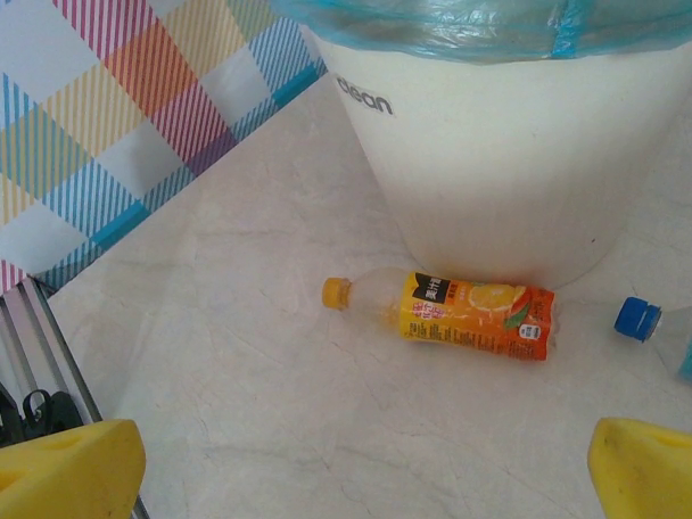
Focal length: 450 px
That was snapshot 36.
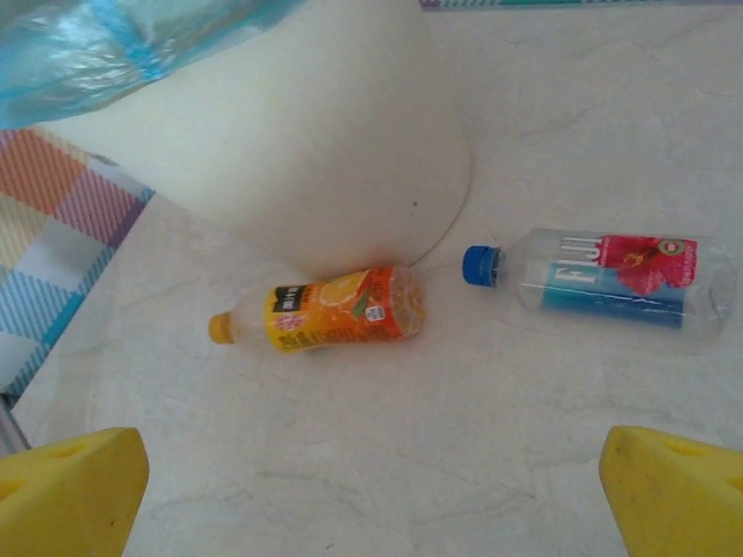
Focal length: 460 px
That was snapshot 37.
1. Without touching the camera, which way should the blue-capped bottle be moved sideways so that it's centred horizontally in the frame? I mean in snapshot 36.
Left.
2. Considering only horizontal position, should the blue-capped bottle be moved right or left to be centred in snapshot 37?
Left.
